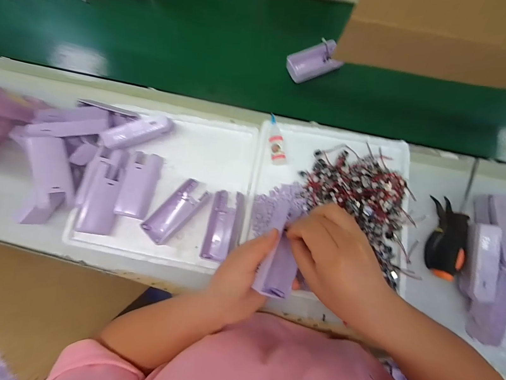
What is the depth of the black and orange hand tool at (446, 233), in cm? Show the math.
Edge pixels: (446, 197), (437, 277)
Physical size across the line of sight ≈ 12.8 cm
Size in the image = sqrt((446 - 437)^2 + (277 - 197)^2) = 81 px
Focal length ≈ 230 px
Depth = focal length * physical size / size in the image = 230 * 12.8 / 81 = 36.3 cm
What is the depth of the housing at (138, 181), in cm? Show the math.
Edge pixels: (148, 154), (130, 217)
Physical size across the line of sight ≈ 10.8 cm
Size in the image = sqrt((148 - 130)^2 + (217 - 154)^2) = 66 px
Depth = focal length * physical size / size in the image = 230 * 10.8 / 66 = 37.6 cm
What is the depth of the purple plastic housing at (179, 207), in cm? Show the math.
Edge pixels: (149, 237), (203, 185)
Physical size across the line of sight ≈ 11.8 cm
Size in the image = sqrt((203 - 149)^2 + (237 - 185)^2) = 75 px
Depth = focal length * physical size / size in the image = 230 * 11.8 / 75 = 36.2 cm
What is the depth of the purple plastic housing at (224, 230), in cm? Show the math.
Edge pixels: (237, 192), (219, 262)
Physical size across the line of sight ≈ 11.4 cm
Size in the image = sqrt((237 - 219)^2 + (262 - 192)^2) = 72 px
Depth = focal length * physical size / size in the image = 230 * 11.4 / 72 = 36.4 cm
